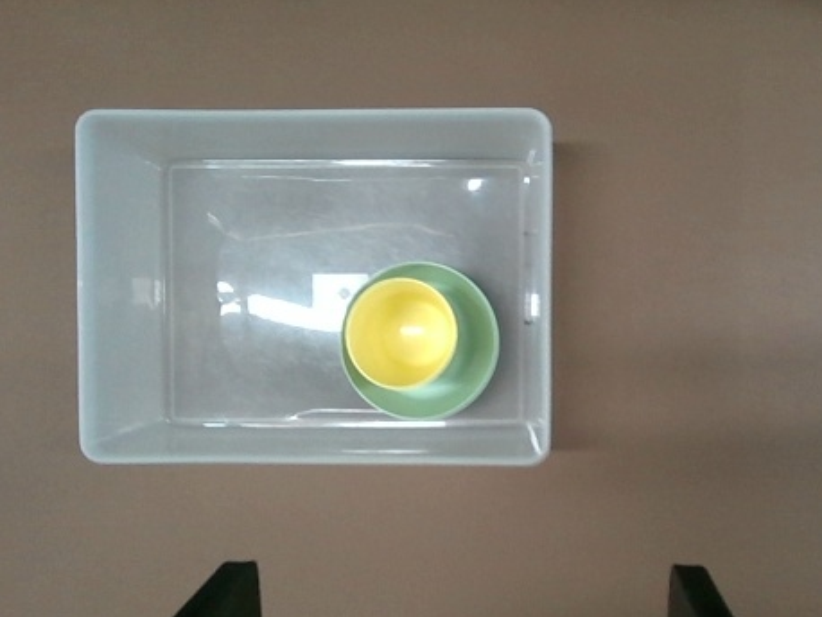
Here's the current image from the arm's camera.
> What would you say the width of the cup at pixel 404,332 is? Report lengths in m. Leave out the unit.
0.119
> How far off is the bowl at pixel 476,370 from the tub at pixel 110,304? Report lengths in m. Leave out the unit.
0.271
